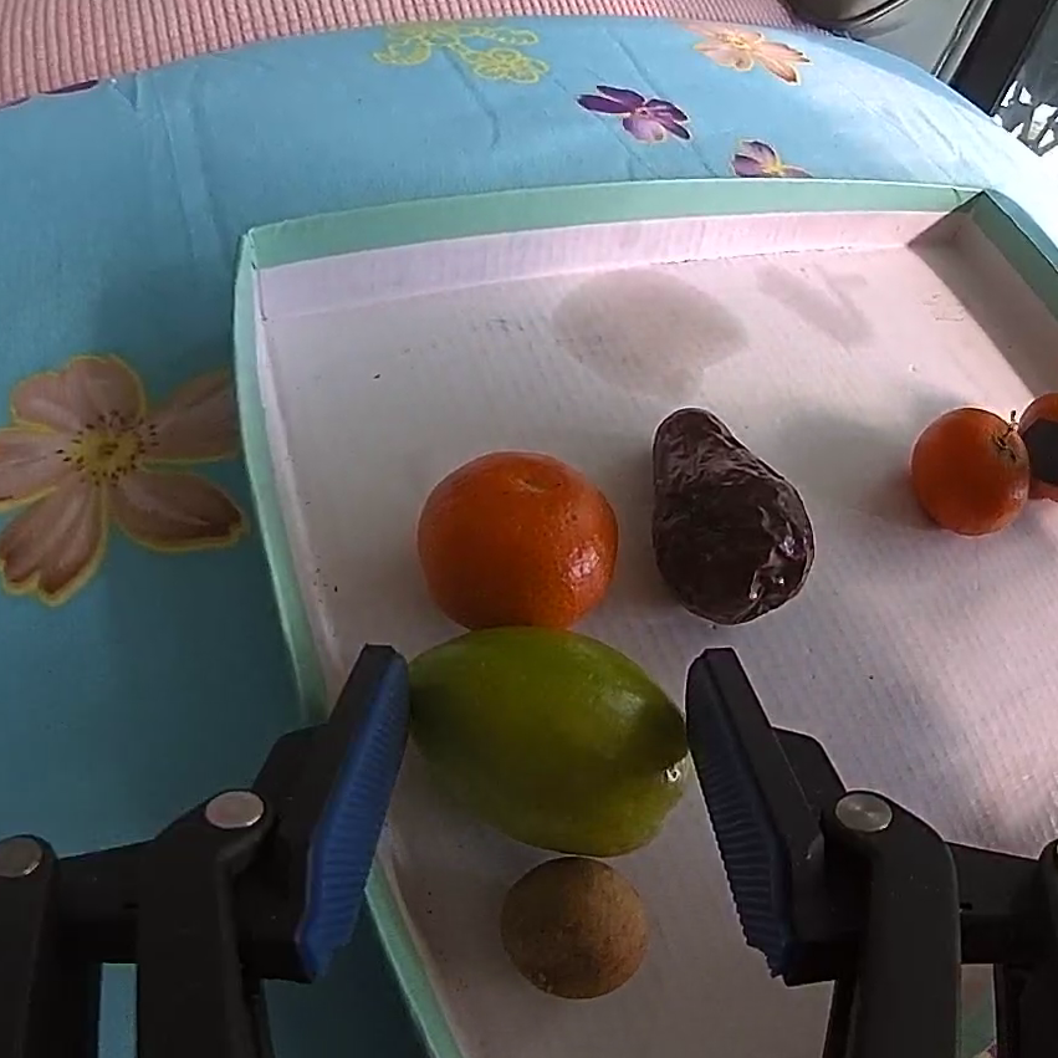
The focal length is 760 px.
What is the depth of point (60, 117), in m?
0.238
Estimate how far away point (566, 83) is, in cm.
30.2
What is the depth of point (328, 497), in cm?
16.8
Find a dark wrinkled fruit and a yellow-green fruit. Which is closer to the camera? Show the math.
Dark wrinkled fruit: at (729, 529), depth: about 14.9 cm
Yellow-green fruit: at (542, 730), depth: about 11.1 cm
Depths: 11.1 < 14.9
Answer: yellow-green fruit
